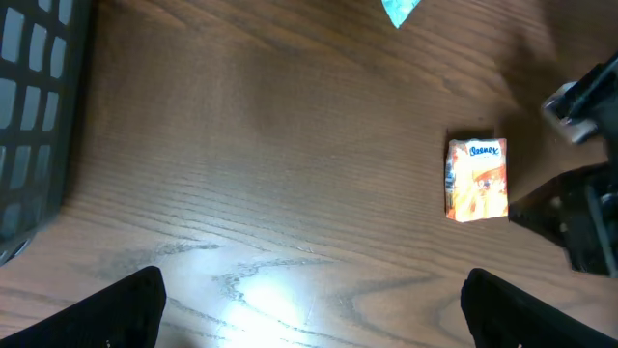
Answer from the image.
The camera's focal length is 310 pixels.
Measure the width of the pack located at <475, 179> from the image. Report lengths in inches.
2.2
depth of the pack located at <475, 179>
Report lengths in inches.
11.6
